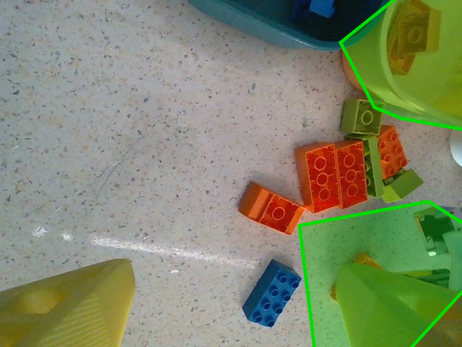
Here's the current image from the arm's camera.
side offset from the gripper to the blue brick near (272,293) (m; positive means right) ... 0.038
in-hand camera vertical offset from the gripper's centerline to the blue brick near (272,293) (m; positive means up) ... -0.165
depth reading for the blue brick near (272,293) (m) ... 0.284
